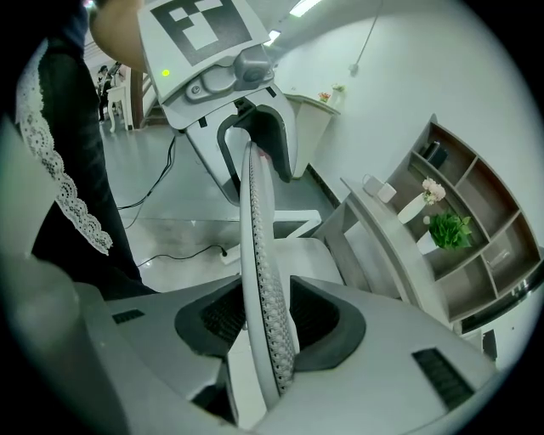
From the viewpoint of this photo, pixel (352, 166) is 97 cm away.
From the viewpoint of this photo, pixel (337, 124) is 105 cm away.
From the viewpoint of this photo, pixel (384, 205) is 57 cm away.
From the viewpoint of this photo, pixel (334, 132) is 111 cm away.
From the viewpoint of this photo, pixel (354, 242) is 87 cm away.
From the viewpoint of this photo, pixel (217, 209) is 76 cm away.
